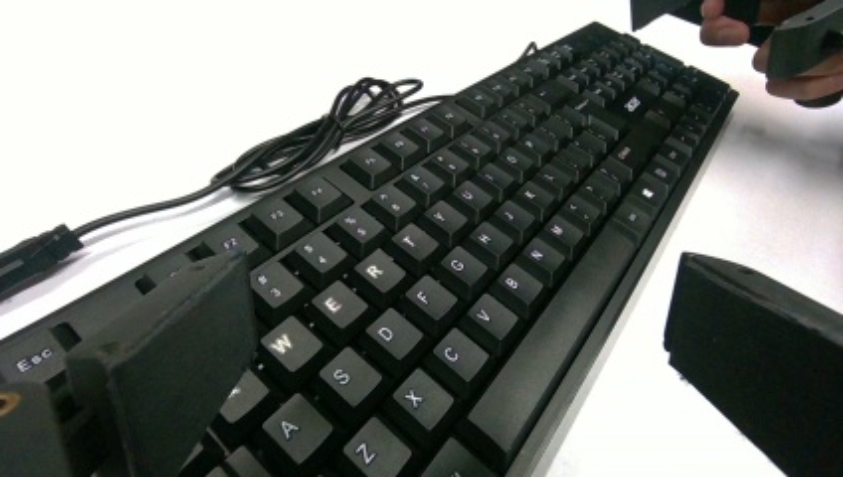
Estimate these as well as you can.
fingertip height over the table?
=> 0.051 m
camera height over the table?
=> 0.138 m
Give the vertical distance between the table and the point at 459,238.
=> 0.015 m
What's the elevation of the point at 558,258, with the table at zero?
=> 0.017 m
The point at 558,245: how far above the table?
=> 0.016 m
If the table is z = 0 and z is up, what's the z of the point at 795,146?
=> 0.000 m
